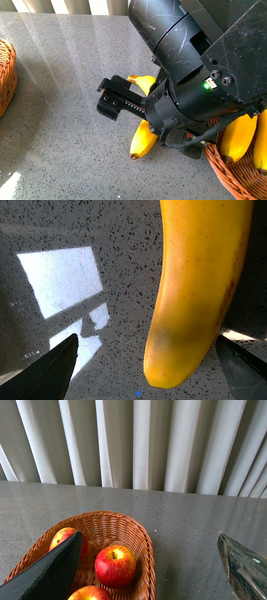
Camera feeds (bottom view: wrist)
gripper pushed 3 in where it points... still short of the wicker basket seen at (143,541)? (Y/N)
Y
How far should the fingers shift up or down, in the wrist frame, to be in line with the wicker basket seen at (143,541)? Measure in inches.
down by 6.8
